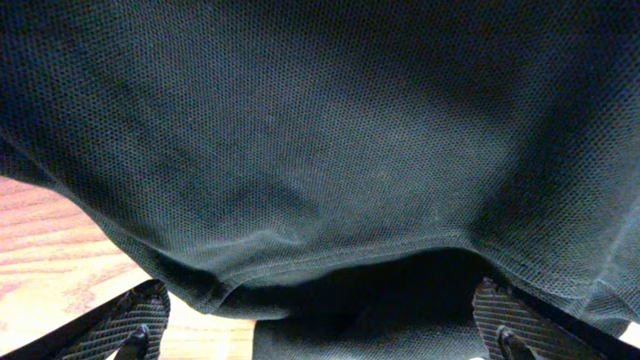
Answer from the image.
In the plane perpendicular to the gripper's axis, the tool must move to align with the black fabric at column 290, row 143 by 0.8 cm left and 4.1 cm up.
Ignoring sideways offset, the black fabric at column 290, row 143 is ahead of the fingertips along the tool axis by 1.8 cm.
